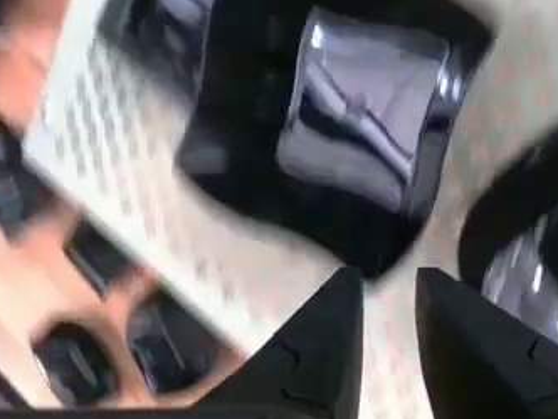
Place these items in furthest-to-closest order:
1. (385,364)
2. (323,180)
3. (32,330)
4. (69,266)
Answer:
(32,330), (69,266), (385,364), (323,180)

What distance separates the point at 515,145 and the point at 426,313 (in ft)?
0.311

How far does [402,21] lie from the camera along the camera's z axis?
0.509ft

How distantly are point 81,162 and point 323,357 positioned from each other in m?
0.222

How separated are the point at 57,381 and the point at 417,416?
1.312 feet

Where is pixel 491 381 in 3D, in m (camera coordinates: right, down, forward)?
(0.025, 0.020, 0.063)

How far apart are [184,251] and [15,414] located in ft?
0.668

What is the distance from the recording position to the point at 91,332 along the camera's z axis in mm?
508

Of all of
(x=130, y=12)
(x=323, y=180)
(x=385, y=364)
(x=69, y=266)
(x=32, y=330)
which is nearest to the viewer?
(x=323, y=180)

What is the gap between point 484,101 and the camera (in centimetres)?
16.5

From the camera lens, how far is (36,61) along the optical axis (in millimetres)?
500

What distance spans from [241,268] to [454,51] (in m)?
0.120

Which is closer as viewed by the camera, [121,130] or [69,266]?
[121,130]

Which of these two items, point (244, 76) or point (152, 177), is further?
point (152, 177)

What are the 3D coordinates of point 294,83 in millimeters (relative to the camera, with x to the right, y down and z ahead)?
(6, -41, 178)

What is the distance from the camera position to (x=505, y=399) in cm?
5.9

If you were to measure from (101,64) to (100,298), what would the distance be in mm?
299

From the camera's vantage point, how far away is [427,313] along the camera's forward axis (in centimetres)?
9.0

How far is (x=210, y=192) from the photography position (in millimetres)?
185

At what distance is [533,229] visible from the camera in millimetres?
142

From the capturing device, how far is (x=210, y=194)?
0.608ft

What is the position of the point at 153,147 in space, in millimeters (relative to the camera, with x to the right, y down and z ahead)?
(-53, -27, 240)

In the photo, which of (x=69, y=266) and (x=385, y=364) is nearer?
(x=385, y=364)
